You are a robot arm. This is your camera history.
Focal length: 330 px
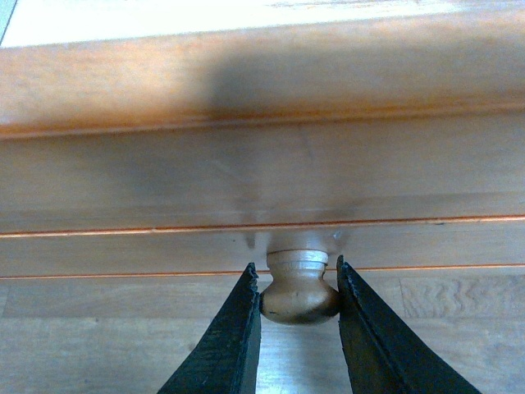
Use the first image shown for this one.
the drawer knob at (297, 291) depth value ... 8.8 cm.
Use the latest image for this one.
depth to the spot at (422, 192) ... 6.4 cm.
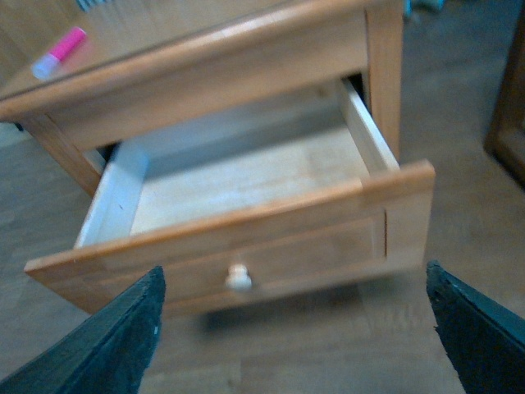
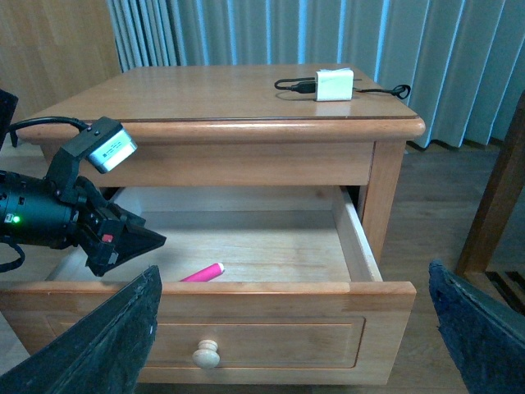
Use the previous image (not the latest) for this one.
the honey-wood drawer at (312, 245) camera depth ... 30.3 cm.
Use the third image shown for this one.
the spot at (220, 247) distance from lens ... 49.4 cm.
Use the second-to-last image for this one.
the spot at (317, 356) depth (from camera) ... 56.3 cm.
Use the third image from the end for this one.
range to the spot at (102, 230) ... 7.5 cm.
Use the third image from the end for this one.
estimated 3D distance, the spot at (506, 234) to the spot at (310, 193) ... 5.3 cm.
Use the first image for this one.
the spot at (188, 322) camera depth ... 40.6 cm.
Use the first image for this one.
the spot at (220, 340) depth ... 6.8 cm.
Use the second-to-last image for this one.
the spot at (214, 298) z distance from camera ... 36.1 cm.
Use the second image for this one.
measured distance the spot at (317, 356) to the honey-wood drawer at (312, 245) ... 35.0 cm.
